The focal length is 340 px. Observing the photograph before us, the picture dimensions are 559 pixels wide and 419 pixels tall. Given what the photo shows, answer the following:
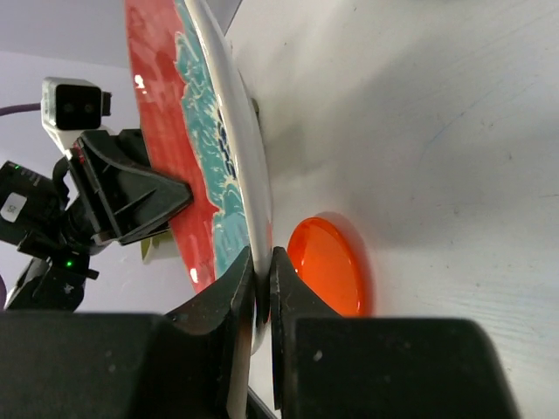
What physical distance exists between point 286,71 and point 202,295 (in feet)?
1.42

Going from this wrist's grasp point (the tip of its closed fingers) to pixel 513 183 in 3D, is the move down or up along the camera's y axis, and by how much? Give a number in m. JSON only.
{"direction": "up", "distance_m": 0.034}

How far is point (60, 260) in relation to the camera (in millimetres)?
345

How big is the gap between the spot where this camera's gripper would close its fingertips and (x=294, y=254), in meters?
0.27

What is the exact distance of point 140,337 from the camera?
3.2 centimetres

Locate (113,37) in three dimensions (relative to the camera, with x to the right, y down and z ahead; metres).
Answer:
(-0.375, -0.398, 0.762)

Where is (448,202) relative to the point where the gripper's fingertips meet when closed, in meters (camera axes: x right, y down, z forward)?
(0.122, -0.025, 0.083)

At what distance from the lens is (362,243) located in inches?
12.66

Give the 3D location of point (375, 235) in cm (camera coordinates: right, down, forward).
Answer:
(8.5, 1.8, 30.4)

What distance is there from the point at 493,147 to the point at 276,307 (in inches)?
7.35

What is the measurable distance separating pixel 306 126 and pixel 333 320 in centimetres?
39.9

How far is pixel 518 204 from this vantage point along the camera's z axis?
19.1cm

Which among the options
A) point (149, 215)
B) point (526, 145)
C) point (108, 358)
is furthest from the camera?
point (149, 215)

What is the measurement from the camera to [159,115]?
0.24m

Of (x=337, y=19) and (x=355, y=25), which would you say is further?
(x=337, y=19)

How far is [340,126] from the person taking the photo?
35.0 centimetres

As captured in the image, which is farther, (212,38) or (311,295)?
(212,38)

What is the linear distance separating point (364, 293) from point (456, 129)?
0.15 metres

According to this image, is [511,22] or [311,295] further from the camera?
[511,22]

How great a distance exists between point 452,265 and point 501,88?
0.12 meters

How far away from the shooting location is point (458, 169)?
22.5 cm

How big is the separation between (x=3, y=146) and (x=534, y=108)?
953 millimetres

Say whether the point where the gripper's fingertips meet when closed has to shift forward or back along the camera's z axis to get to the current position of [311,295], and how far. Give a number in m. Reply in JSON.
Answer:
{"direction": "back", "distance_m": 0.060}

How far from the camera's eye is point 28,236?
1.063ft

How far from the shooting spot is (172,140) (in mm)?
248

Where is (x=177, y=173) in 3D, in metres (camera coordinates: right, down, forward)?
(-0.077, -0.031, 0.259)

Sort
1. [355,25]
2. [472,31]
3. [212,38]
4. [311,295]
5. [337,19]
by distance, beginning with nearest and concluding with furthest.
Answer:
[311,295], [212,38], [472,31], [355,25], [337,19]
